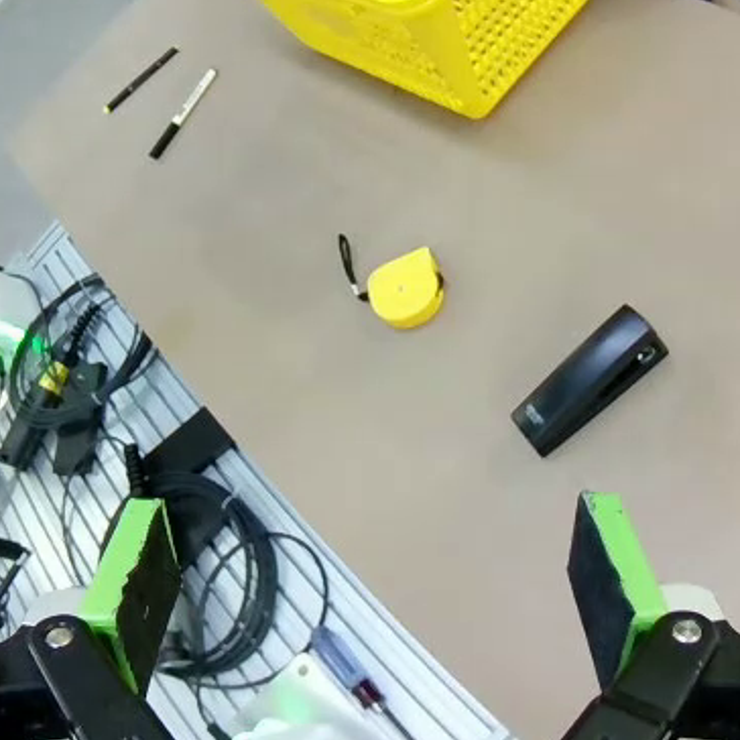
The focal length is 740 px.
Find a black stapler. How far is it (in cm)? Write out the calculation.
Position in the image: (627, 346)
Edge pixels: (525, 435), (649, 326)
Size in the image = √((649 - 525)² + (435 - 326)²) = 165 px
Physical size ≈ 11.0 cm
Distance = focal length × physical size / size in the image = 740 × 11.0 / 165 = 49.3 cm
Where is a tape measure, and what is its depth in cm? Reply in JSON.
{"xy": [405, 289], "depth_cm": 59.2}
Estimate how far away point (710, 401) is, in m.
0.469
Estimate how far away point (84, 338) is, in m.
0.979
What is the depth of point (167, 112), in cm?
89.6
